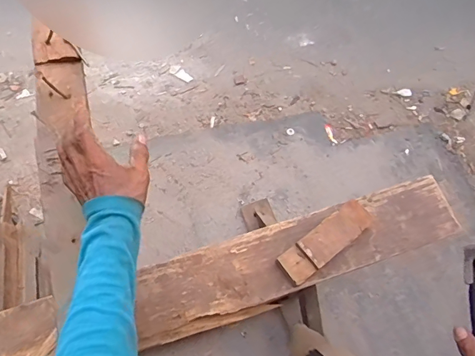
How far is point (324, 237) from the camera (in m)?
0.738
